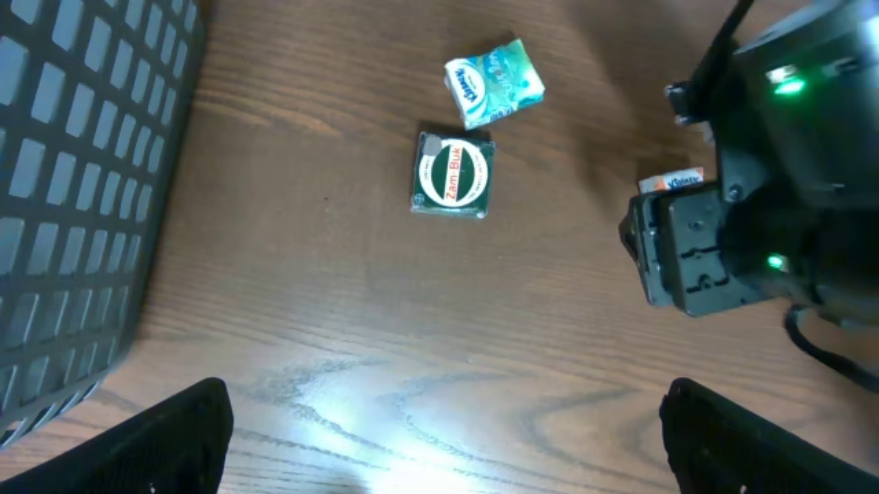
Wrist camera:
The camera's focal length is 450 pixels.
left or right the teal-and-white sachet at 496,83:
Right
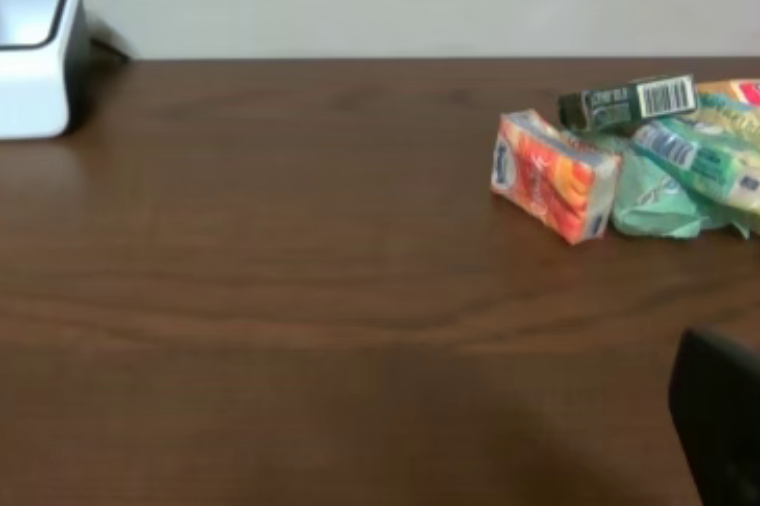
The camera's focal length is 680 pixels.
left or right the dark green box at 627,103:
Right
